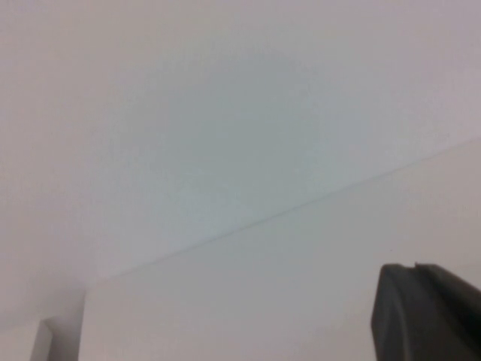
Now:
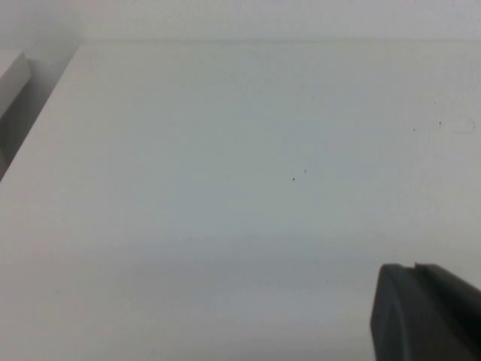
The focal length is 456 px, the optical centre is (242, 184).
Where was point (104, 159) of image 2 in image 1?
out of view
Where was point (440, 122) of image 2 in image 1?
hidden
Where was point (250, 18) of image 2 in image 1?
[221, 219]
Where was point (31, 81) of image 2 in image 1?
[55, 339]
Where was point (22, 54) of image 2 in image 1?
[40, 322]
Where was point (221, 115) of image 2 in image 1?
[230, 331]
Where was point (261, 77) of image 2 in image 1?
[249, 274]
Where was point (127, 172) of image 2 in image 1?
out of view
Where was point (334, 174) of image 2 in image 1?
out of view
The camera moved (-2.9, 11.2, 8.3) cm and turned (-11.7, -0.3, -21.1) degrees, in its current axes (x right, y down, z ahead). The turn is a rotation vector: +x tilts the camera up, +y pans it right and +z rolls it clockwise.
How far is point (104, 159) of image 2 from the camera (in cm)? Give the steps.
Same point in image 1: out of view, so can't triangulate
Depth by eye ≈ 39.3 cm
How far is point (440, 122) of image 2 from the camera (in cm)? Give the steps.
Same point in image 1: hidden, so can't triangulate
Depth by eye ≈ 42.9 cm
